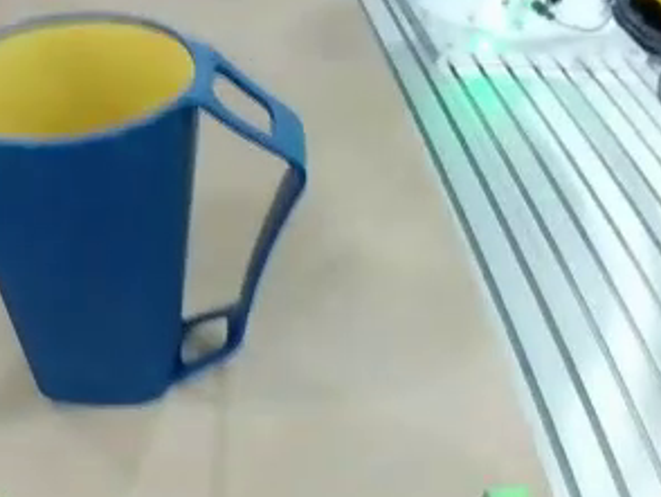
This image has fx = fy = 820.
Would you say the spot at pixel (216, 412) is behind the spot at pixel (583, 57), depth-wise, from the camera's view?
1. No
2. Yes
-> 1.
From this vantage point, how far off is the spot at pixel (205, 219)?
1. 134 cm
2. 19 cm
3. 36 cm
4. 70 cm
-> 3.
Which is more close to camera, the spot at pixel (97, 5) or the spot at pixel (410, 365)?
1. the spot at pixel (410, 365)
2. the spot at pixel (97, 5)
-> 1.
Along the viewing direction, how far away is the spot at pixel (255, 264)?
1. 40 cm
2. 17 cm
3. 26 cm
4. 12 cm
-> 3.
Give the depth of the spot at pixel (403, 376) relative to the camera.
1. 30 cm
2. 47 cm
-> 1.
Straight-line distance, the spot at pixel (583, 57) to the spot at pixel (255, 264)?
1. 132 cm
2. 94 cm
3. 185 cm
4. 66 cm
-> 4.
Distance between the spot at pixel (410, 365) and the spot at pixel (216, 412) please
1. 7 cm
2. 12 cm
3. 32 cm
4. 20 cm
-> 1.
